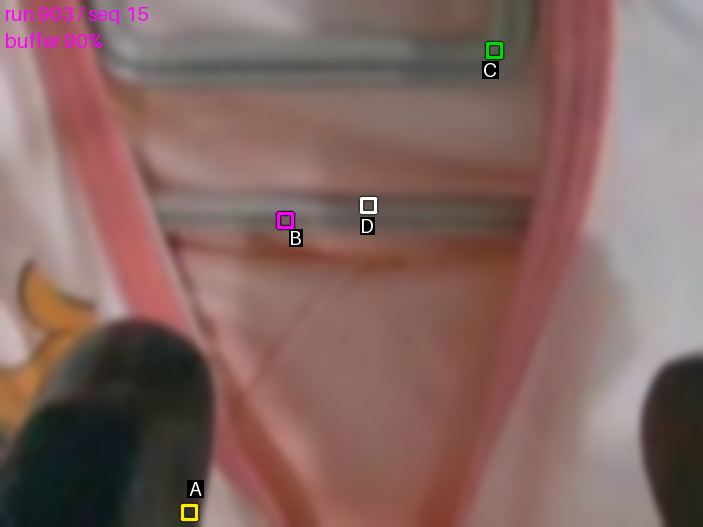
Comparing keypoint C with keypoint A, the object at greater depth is keypoint C.
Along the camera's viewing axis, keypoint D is 21.6 centimeters out.
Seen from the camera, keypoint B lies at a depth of 22.2 centimeters.
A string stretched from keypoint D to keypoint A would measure 12.9 centimeters.
